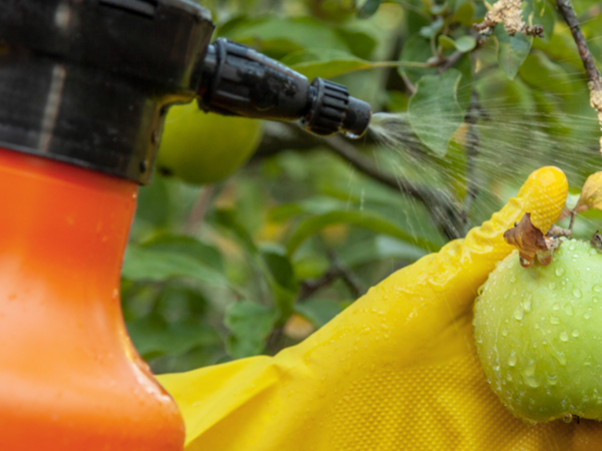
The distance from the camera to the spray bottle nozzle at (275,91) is 33.6cm.
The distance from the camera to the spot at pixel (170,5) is 29.2cm.
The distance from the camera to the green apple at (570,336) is 33.1cm.
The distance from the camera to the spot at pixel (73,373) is 28.0cm.
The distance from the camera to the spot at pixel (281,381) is 40.1cm.
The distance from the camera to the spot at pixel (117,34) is 28.8cm.
